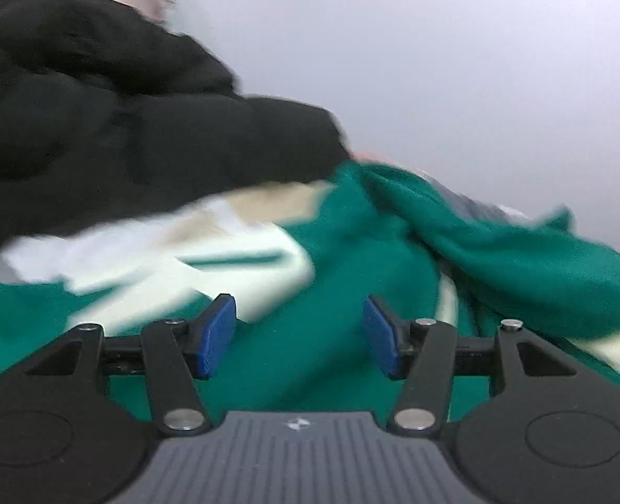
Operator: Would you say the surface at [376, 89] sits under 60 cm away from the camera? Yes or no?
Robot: No.
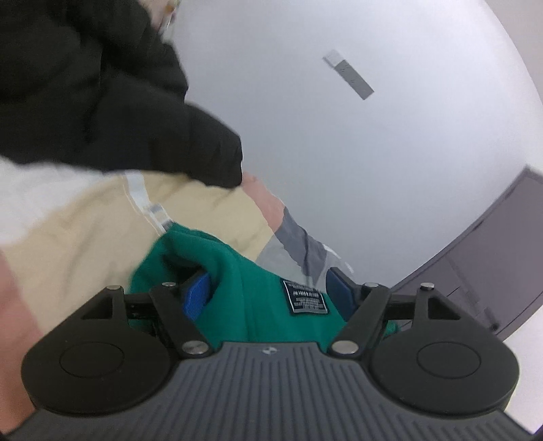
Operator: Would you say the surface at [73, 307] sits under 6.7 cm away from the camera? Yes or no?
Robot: No.
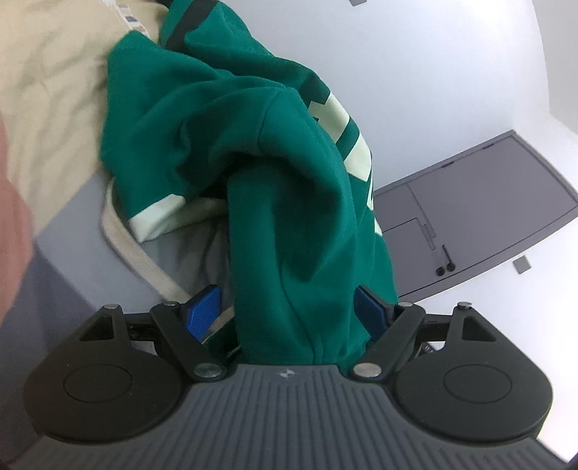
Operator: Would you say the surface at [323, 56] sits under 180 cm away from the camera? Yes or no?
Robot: Yes.
